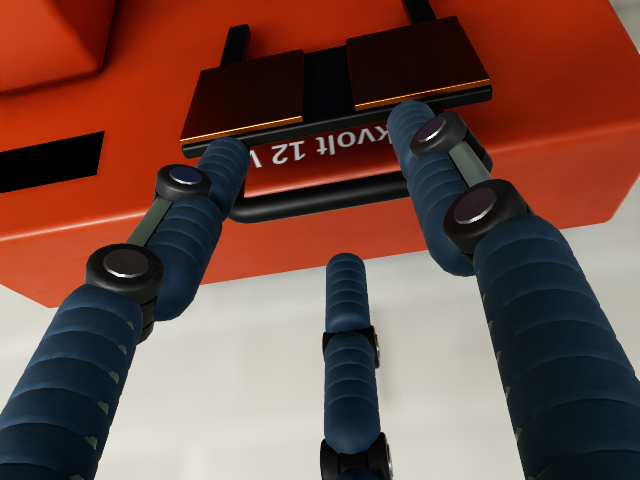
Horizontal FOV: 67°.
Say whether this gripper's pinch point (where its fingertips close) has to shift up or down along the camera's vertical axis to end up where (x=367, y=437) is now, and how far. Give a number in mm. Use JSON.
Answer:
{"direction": "down", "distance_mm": 65}

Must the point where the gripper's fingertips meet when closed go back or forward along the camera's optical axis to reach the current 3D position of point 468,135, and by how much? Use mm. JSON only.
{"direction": "back", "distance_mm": 45}

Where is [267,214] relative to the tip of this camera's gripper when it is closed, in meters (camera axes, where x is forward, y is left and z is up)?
(0.044, 0.025, -0.002)

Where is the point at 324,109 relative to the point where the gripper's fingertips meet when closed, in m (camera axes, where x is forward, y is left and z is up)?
(0.082, 0.000, 0.055)

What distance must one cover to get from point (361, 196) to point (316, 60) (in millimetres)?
123

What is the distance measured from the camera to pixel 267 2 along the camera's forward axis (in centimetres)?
38.7

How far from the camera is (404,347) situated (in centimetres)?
43.9

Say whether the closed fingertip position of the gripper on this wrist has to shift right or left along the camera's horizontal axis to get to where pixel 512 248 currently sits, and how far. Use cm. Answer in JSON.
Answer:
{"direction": "right", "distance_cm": 2.8}

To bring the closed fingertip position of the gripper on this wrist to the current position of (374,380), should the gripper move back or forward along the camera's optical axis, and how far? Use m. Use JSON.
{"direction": "back", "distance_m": 0.022}

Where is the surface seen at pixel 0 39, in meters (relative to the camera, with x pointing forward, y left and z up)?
(0.348, 0.230, 0.145)

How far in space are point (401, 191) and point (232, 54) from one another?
17.9cm

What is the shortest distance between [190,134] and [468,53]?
15.0 centimetres

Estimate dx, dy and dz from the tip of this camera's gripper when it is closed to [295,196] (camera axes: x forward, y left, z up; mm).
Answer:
(42, 13, 6)

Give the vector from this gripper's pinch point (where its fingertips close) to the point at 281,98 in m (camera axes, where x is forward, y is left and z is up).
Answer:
(0.091, 0.023, 0.063)

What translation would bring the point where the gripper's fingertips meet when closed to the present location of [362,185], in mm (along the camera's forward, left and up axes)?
(38, -15, 10)

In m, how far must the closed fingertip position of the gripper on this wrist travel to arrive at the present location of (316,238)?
0.19

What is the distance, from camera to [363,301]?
0.561ft

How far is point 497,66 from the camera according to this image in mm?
309

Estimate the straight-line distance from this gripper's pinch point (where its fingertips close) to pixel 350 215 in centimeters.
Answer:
16.2

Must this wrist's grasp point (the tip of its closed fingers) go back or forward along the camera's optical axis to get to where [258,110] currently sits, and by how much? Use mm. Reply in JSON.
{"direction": "forward", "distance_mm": 87}
